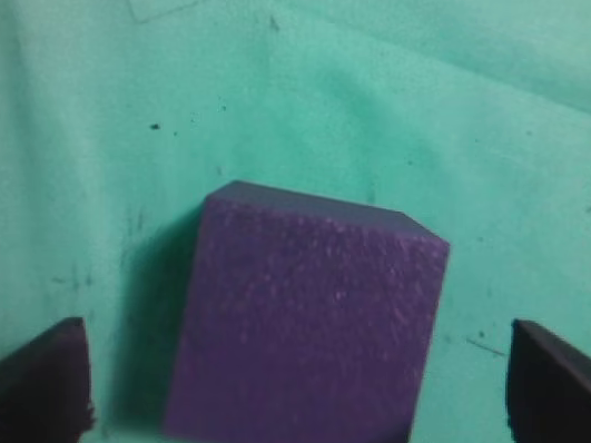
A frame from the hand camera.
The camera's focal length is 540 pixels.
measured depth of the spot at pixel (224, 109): 17.4 cm.
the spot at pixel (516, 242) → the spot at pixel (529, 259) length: 0.7 cm.
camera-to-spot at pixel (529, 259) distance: 18.1 cm.
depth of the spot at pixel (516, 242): 18.0 cm.
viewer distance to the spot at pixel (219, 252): 12.6 cm.
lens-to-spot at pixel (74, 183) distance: 17.6 cm.
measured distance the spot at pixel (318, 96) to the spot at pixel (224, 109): 3.1 cm.
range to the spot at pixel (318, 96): 17.5 cm.
